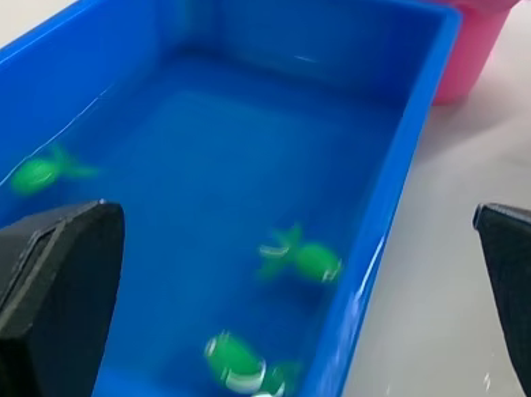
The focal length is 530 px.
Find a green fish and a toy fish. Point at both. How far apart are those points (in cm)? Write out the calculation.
Green fish: pixel (37, 173), depth ≈ 25.3 cm
Toy fish: pixel (316, 261), depth ≈ 22.9 cm
Difference across the image ≈ 13.8 cm
Depth difference = 25.3 − 22.9 = 2.4 cm
Total distance = √(difference across the image² + depth difference²) = √(13.8² + 2.4²) = 14.0 cm
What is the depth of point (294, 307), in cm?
22.3
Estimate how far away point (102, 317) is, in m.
0.09
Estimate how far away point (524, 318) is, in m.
0.08
